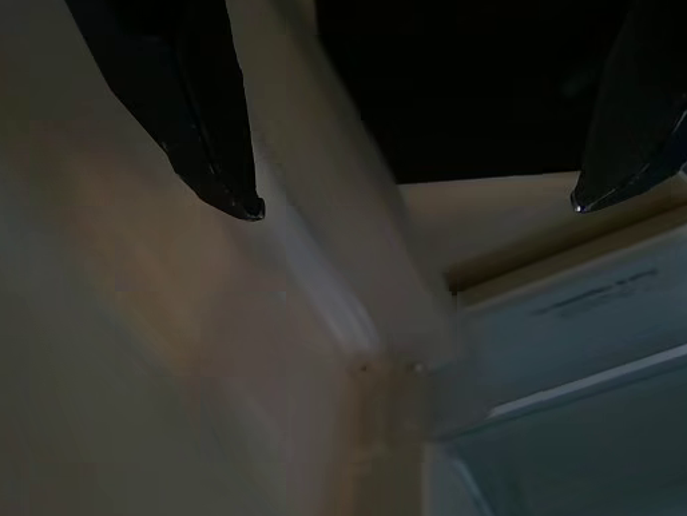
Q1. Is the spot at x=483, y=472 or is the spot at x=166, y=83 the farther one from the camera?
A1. It's the spot at x=483, y=472.

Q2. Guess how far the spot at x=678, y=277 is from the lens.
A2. The depth is 58.1 centimetres.

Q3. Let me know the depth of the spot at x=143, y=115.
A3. Close to 8.0 centimetres.

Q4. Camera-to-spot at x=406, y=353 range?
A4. Looks like 47.4 centimetres.

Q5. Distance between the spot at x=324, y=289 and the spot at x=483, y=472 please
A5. Close to 31.0 centimetres.

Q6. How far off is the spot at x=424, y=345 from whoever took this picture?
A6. 46.2 centimetres or so.

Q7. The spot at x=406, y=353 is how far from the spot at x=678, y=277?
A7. It's about 35.0 centimetres.

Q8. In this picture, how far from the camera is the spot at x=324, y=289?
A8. Around 44.5 centimetres.

